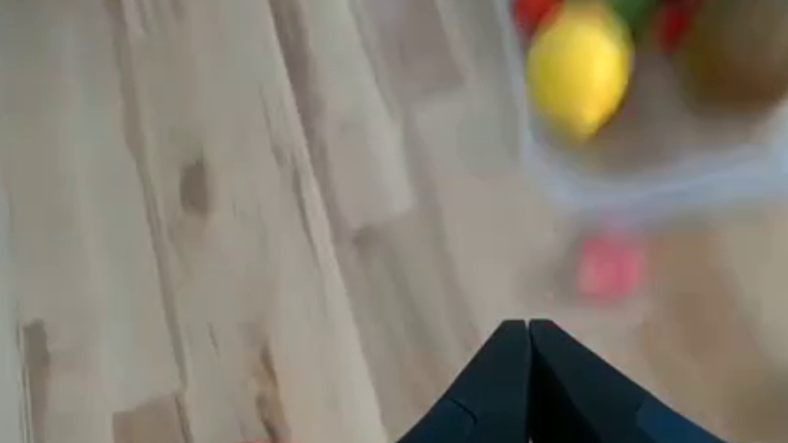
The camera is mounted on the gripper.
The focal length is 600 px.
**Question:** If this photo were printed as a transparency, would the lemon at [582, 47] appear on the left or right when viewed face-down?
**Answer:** left

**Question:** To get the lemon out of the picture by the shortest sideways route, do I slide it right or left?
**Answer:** right

